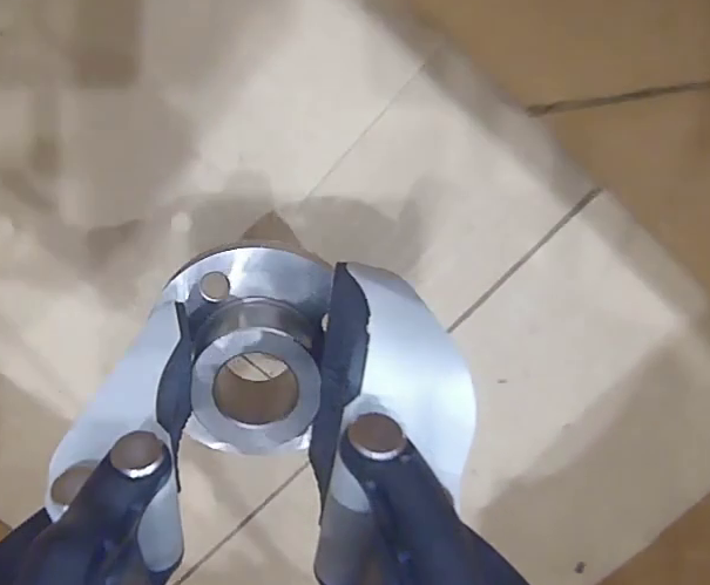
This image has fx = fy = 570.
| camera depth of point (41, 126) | 15cm. |
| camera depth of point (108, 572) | 7cm. |
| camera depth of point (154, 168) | 16cm. |
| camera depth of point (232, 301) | 13cm. |
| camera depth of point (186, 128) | 16cm. |
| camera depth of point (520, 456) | 20cm. |
